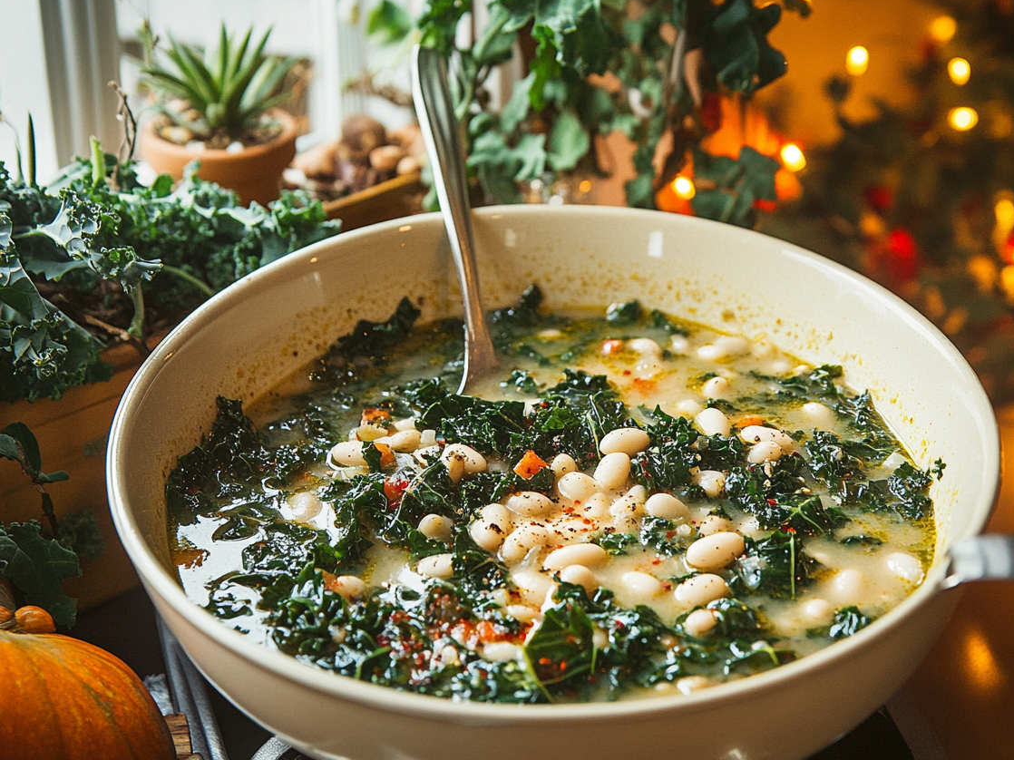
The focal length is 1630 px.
Prompt: How far does the terracotta pot at 226,164 lie from the point of view of this shot? Roughly is fine.
Response: 85 centimeters.

Prompt: How far is the spot at 789,271 from me, looking through this camera? Roughly is fine.
Response: 72 centimeters.

Prompt: Checking: how far is the potted succulent at 220,116 from my camera right now? Roughly is fine.
Response: 89 centimeters.

Prompt: Need to know if the pot rim at 496,710 is further from the camera than the spot at 156,374. Write 1 for yes and 0 for no.
Response: 0

Prompt: Report the point-to-point distance between the terracotta pot at 226,164 and the potted succulent at 220,116. Roughly is fine.
Response: 5 centimeters.

Prompt: Give the depth of the spot at 7,316 relative to the camera. Roughly is fine.
Response: 63 centimeters.

Prompt: distance camera the spot at 257,357
Roughly is fine.
Response: 68 centimeters.

